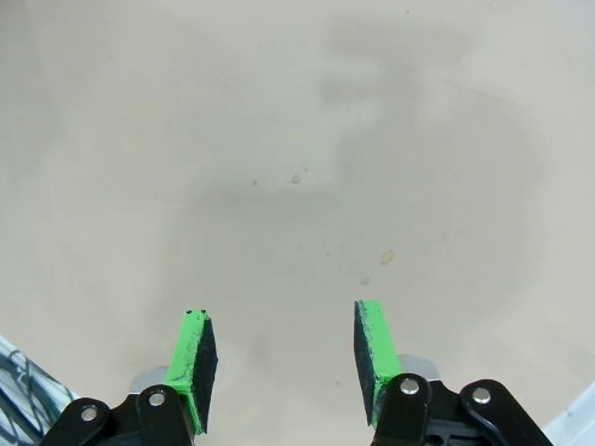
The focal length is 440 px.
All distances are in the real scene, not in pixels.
> What is the Euclidean distance between the spot at <108, 216> and the spot at <280, 405>?
205 millimetres.
> What is the Euclidean distance between the spot at <572, 434> and the spot at <224, 369>?
882 millimetres.
> What is the Euclidean distance between the spot at <78, 353> and the spot at <135, 308>?
88 millimetres.
> Let me know the depth of the spot at <78, 353>.
348 millimetres.
> between the spot at <572, 434> and the spot at <280, 405> which is further from camera
The spot at <572, 434>.
> Camera distance of the spot at <108, 216>?
300 millimetres.
